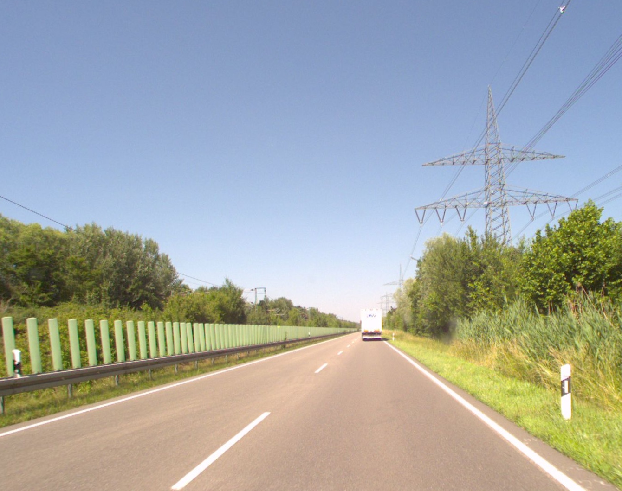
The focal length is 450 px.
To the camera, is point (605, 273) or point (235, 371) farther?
point (235, 371)

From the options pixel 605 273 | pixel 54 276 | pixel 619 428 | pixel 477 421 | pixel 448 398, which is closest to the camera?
pixel 619 428

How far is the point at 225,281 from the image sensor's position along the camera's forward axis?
36055mm

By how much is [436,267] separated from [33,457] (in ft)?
111

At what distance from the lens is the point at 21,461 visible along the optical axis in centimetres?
556

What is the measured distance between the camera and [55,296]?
65.4 m

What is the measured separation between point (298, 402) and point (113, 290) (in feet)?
241

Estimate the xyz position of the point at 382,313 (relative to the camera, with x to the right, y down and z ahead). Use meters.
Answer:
(8.83, 8.20, 53.76)

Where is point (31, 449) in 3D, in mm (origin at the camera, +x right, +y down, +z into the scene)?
(-3737, 2730, 6141)

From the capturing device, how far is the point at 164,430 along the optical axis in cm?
705

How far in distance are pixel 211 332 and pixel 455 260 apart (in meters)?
18.1

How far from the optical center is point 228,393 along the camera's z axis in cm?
1102

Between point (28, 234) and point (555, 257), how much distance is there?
6728cm

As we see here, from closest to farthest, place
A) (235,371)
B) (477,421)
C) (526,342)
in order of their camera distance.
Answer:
(477,421) < (526,342) < (235,371)

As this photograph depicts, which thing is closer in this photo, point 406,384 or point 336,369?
point 406,384

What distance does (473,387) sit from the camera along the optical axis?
960cm

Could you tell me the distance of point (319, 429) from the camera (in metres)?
6.42

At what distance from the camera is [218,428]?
6842mm

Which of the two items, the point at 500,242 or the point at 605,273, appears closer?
the point at 605,273

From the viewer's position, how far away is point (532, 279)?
58.6ft

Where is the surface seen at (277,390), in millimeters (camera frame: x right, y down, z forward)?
(-811, 3606, 11009)

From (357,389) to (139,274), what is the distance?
78.5 metres

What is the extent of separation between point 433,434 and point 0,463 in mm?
5455
